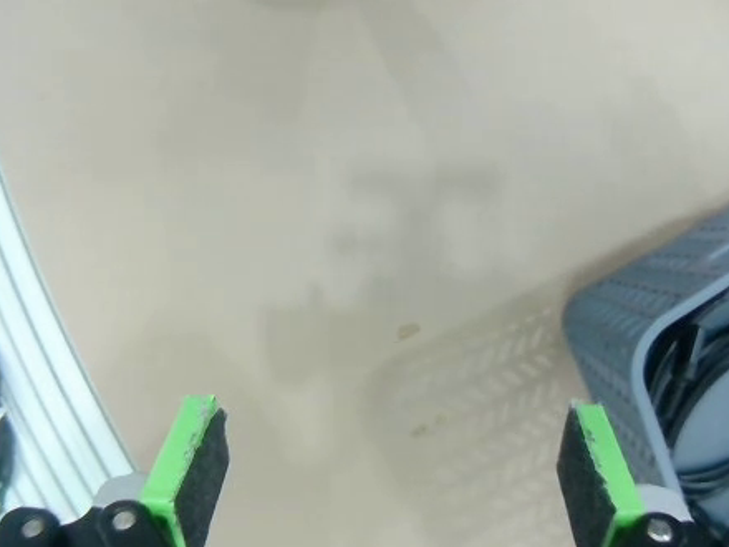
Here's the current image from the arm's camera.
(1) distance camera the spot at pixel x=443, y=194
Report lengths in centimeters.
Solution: 32.6
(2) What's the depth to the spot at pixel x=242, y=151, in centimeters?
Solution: 32.7
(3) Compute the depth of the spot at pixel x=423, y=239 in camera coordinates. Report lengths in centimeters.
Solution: 32.9
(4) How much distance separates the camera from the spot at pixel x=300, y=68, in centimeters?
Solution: 32.2
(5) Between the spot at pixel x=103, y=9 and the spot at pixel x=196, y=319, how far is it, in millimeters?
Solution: 198
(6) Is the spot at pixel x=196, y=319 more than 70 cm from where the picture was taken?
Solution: No
